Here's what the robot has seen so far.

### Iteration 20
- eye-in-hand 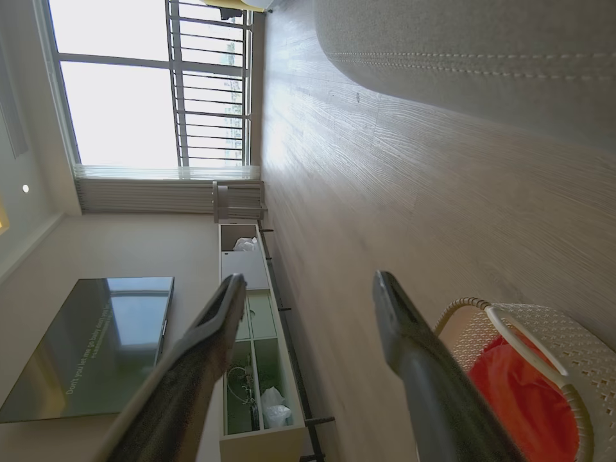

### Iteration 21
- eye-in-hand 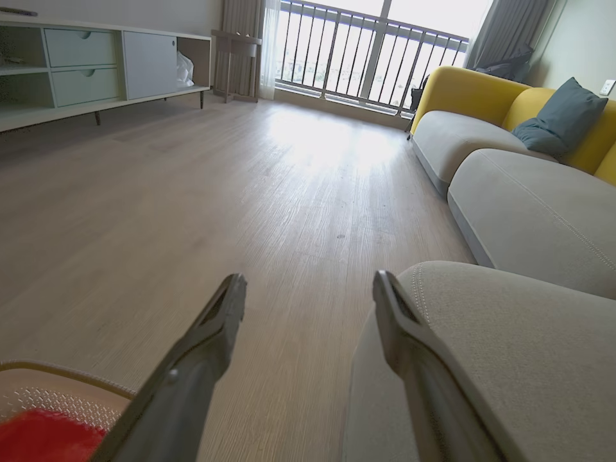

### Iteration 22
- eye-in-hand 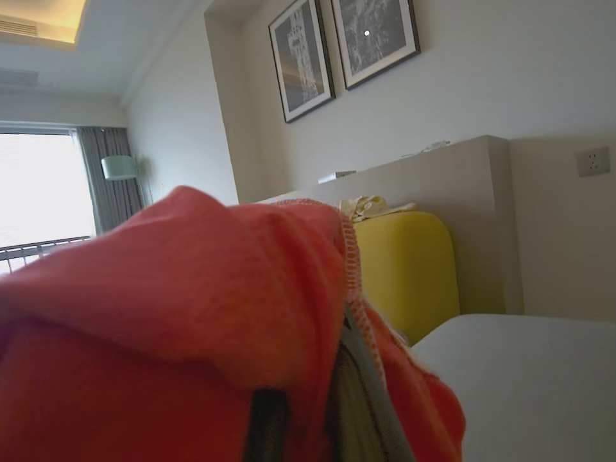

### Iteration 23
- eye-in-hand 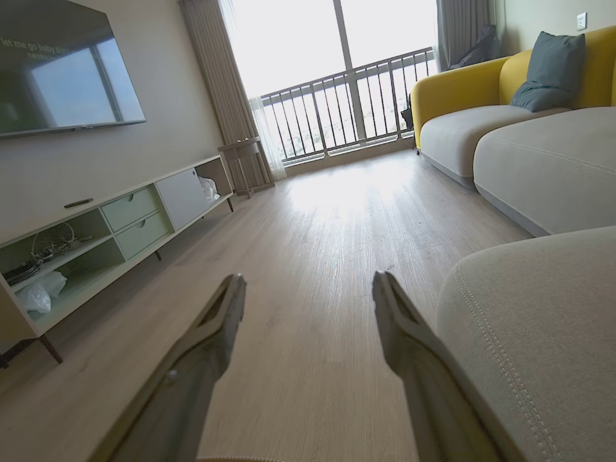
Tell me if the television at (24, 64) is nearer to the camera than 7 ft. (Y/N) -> Y
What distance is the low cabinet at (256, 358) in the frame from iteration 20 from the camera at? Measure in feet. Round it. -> 6 ft
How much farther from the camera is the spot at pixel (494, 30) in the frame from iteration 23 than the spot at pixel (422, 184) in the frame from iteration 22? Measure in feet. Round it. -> 5 ft
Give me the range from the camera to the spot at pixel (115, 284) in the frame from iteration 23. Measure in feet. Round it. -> 6 ft
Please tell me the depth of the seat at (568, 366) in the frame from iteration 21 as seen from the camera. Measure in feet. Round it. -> 1 ft
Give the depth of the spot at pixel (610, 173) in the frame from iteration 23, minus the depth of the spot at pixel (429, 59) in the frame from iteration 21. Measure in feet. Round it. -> -8 ft
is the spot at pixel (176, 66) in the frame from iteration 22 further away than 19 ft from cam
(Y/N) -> N
